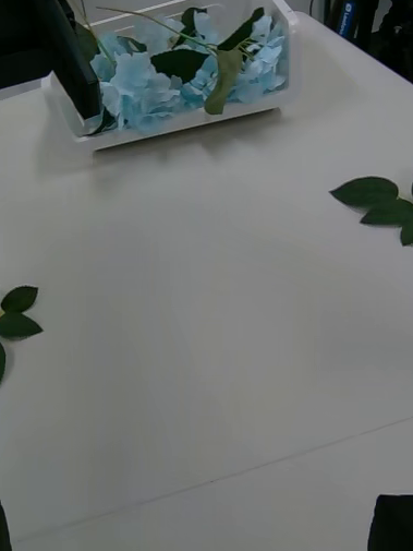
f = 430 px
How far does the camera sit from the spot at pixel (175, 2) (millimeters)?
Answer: 764 millimeters
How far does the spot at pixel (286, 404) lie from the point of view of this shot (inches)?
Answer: 14.2 inches
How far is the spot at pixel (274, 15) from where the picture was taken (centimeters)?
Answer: 65.3 centimeters
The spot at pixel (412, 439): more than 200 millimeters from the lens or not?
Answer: yep
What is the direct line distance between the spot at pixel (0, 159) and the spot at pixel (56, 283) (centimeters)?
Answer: 36.2 centimeters
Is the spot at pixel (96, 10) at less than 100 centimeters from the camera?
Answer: nope
